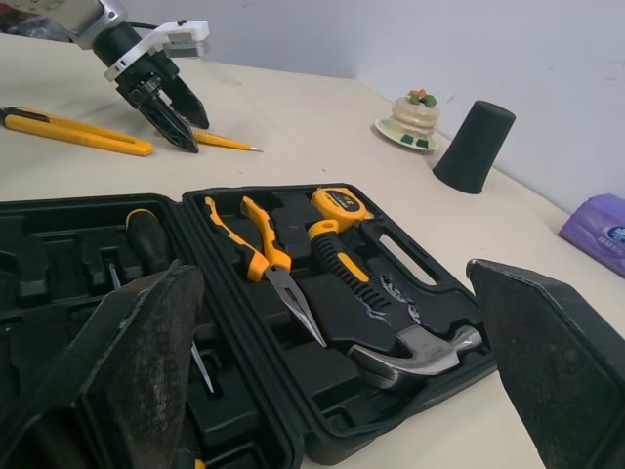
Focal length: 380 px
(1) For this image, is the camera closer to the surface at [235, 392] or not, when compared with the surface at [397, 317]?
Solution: yes
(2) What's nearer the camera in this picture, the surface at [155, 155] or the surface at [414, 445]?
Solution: surface at [414, 445]
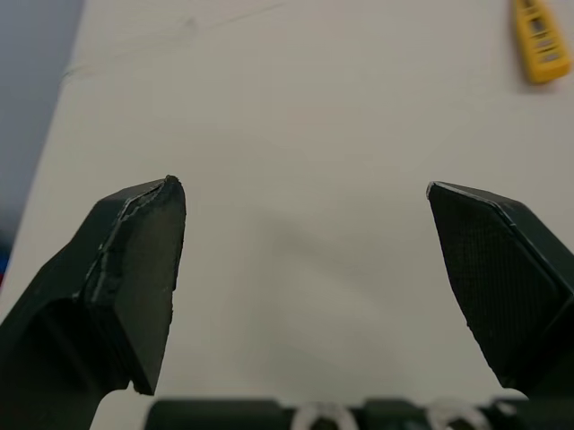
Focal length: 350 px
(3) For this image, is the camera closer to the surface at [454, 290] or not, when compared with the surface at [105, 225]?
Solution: no
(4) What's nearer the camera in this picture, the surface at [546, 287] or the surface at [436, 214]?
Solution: surface at [546, 287]
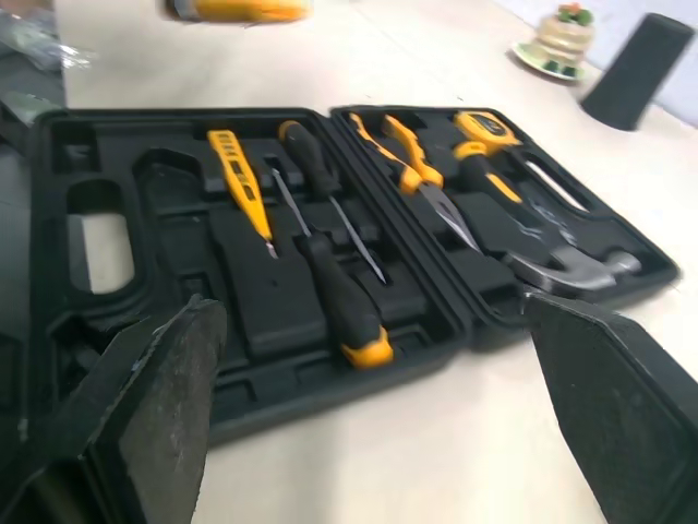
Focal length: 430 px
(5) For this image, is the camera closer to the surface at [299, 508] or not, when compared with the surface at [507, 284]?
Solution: yes
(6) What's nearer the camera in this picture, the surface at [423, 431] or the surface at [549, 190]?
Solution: surface at [423, 431]
